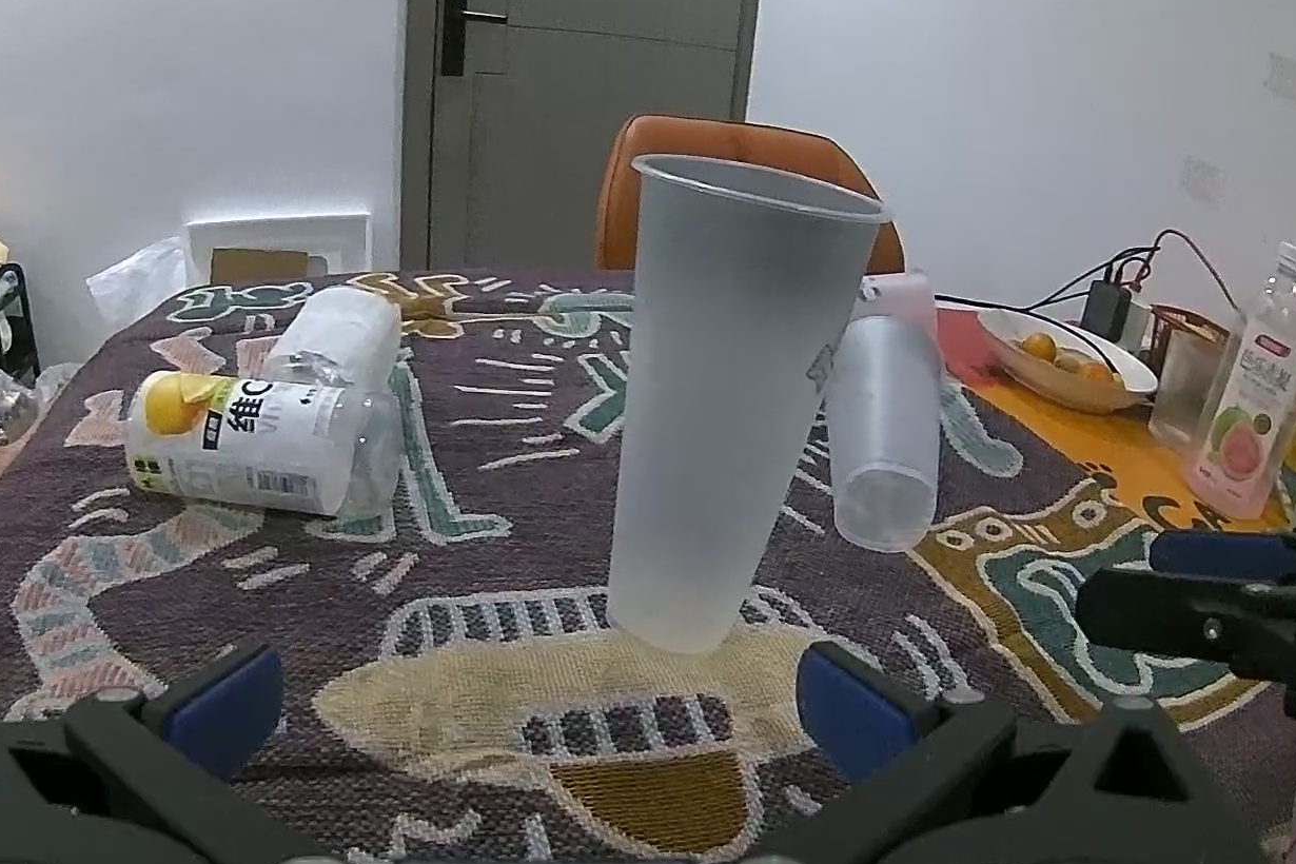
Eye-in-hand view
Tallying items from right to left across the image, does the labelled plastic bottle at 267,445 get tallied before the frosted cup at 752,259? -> No
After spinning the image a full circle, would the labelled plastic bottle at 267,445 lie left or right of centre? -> Left
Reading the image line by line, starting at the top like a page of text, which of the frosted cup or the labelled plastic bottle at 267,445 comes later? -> The labelled plastic bottle
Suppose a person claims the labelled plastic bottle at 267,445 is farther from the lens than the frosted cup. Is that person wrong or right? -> Right
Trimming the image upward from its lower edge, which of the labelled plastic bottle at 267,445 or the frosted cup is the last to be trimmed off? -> The frosted cup
